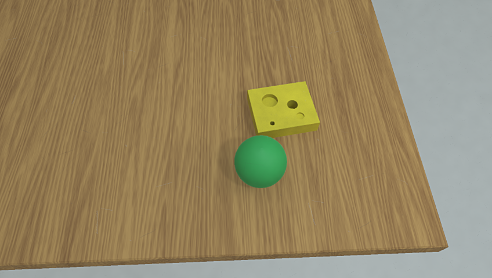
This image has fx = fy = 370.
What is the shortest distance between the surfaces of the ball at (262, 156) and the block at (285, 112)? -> 0.02 meters
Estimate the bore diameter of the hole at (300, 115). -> 0.01 meters
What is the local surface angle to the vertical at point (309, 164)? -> 90 degrees
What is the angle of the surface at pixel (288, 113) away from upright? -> 90 degrees
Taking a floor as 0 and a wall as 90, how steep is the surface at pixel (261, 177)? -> 62 degrees
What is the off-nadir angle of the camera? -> 30 degrees
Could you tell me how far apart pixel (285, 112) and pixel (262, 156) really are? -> 0.11 meters
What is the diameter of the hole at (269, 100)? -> 0.02 meters
